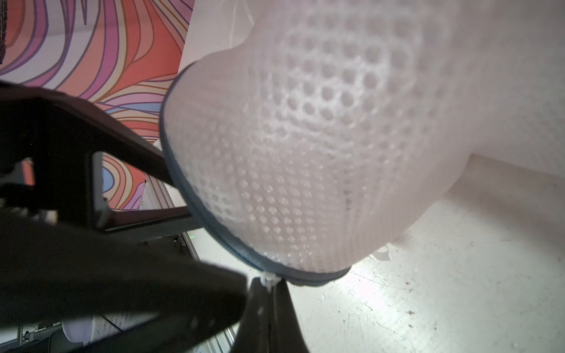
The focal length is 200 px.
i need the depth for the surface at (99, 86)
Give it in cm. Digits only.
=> 46.7
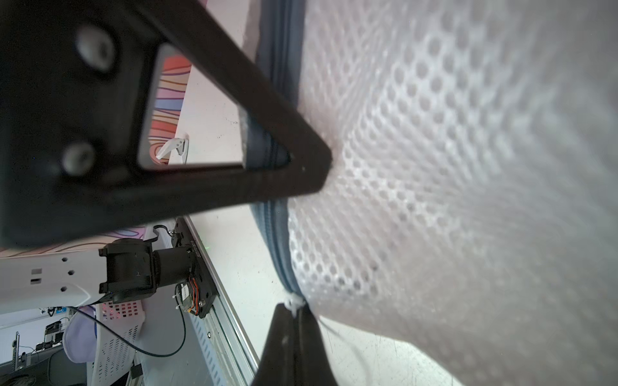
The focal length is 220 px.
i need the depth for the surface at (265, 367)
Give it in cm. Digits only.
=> 6.2
